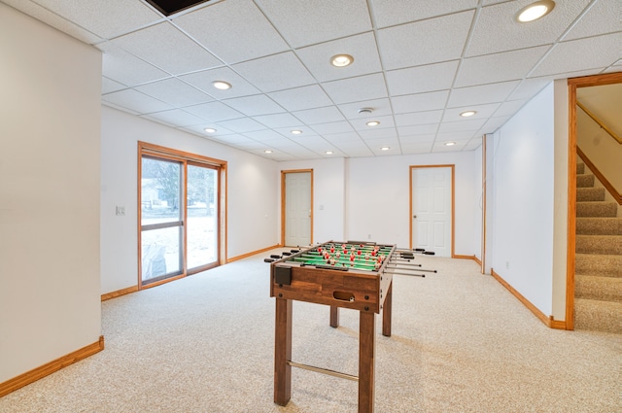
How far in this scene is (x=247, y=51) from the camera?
2096 mm

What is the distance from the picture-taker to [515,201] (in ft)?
11.7

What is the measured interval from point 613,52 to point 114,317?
17.2 feet

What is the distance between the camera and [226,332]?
2580mm

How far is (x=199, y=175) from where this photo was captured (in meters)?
4.94

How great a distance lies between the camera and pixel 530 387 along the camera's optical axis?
1.81 m

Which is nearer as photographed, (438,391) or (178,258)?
(438,391)

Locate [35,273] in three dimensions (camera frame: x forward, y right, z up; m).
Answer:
(1.86, -1.95, -0.47)

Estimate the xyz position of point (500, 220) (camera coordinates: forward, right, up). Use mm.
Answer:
(4215, 3034, -218)

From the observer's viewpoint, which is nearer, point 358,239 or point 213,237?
point 213,237

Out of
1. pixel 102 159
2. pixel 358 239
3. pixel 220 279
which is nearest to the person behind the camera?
pixel 102 159

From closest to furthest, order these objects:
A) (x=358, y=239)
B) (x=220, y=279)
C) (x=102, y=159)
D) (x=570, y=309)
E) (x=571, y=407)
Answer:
(x=571, y=407), (x=570, y=309), (x=102, y=159), (x=220, y=279), (x=358, y=239)

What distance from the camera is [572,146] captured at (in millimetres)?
2553

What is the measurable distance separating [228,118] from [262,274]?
8.61 feet

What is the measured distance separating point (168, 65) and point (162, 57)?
4.7 inches

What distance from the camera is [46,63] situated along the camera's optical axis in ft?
6.23

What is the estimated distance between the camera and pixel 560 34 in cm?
187

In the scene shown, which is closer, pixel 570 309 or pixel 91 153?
pixel 91 153

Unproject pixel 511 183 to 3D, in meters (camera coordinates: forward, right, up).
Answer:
(3.73, 2.85, 0.33)

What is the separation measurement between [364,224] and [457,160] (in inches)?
102

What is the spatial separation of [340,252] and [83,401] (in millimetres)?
2076

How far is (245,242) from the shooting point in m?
6.02

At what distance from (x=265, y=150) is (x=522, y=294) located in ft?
16.5
